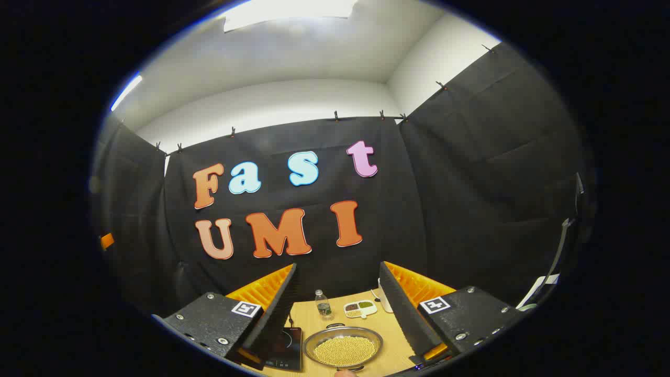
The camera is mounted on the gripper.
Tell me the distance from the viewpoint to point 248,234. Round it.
~35 in
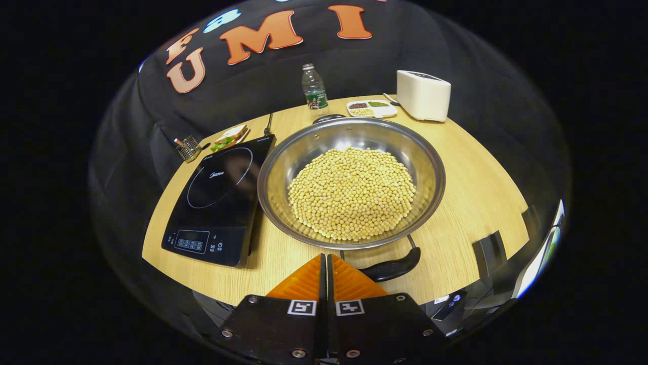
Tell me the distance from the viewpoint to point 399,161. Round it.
~10 in
